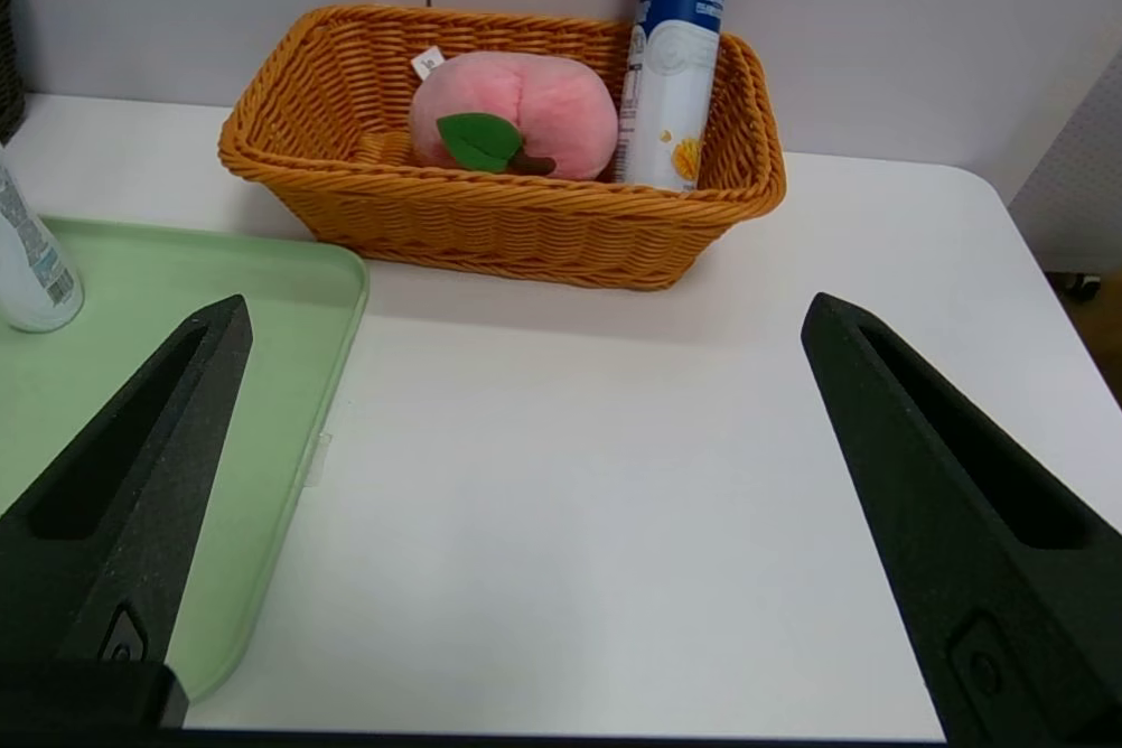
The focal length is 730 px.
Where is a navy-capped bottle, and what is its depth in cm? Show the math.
Position in the image: (672, 35)
Endpoints: (629, 56), (714, 68)
Size in pixels = √((714 - 629)² + (68 - 56)²) = 86 px
Physical size ≈ 4.8 cm
Depth = focal length · physical size / size in pixels = 730 · 4.8 / 86 = 40.7 cm
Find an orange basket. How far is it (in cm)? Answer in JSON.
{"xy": [314, 133], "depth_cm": 47.1}
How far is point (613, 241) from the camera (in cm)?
38.5
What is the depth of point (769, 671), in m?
0.284
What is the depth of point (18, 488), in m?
0.335
